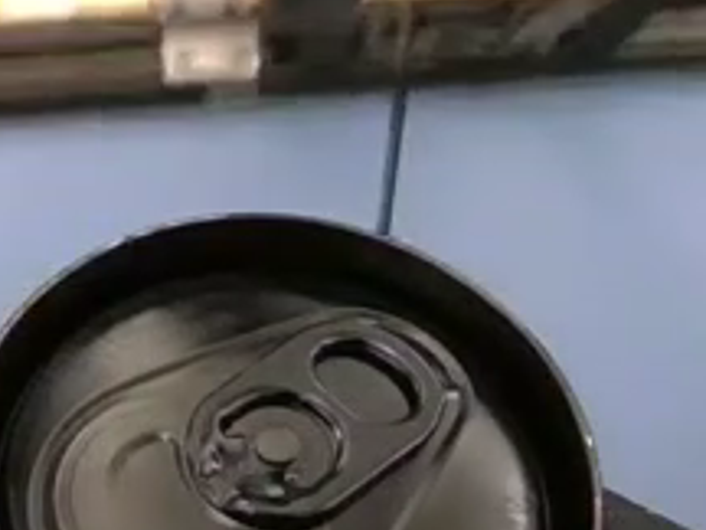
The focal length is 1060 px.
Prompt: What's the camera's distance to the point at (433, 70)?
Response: 0.601 m

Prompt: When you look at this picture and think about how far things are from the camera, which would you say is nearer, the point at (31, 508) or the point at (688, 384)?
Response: The point at (31, 508)

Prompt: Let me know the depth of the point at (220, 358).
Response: 0.094 m

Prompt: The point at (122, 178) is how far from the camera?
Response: 0.529 m

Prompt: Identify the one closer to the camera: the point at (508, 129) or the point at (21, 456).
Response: The point at (21, 456)

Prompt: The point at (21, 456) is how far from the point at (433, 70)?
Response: 0.534 m

